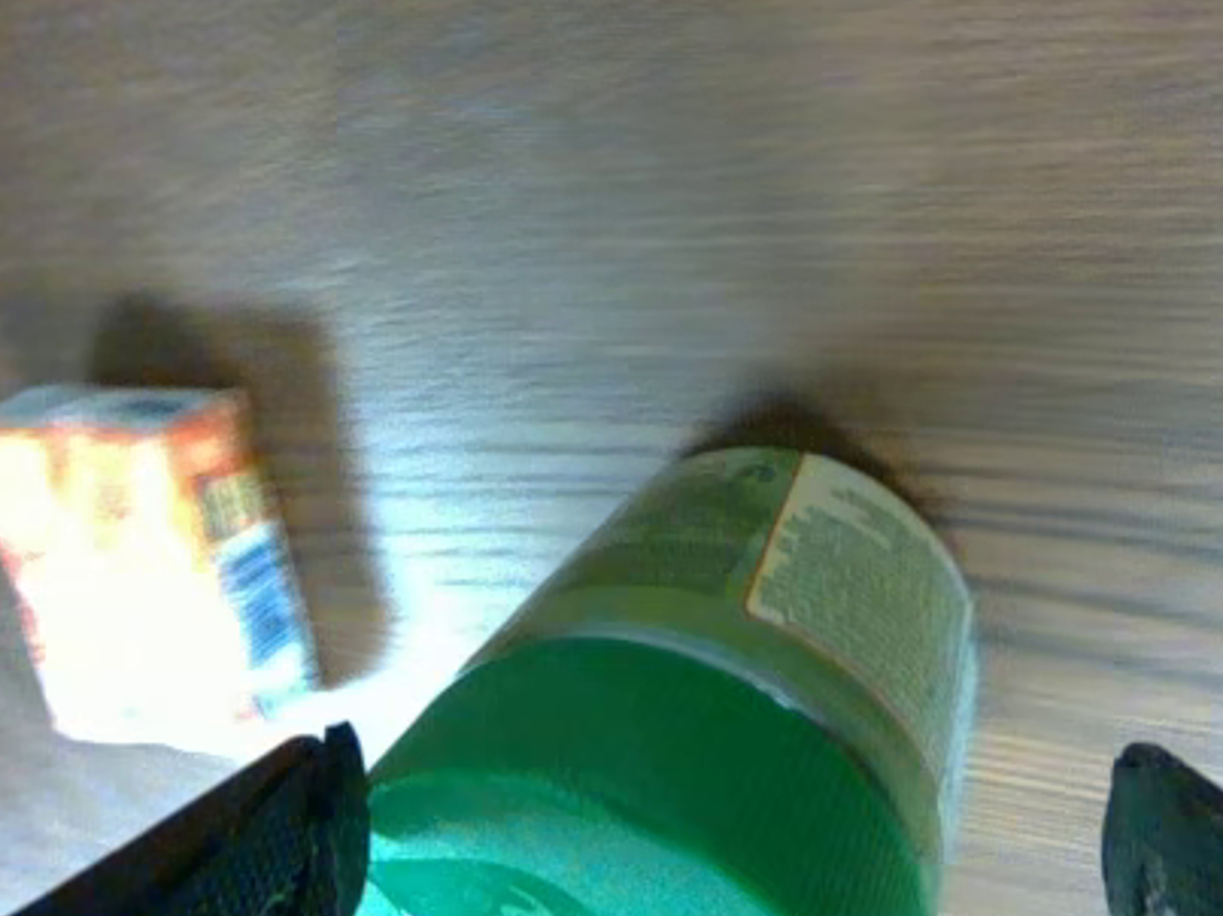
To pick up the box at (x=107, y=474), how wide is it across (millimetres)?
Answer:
53 millimetres wide.
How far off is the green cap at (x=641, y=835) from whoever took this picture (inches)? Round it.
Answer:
The green cap at (x=641, y=835) sits about 3 inches away.
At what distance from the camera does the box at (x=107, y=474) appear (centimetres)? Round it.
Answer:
That's 17 centimetres.
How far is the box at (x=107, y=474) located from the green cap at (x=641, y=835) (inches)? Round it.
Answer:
Close to 5 inches.
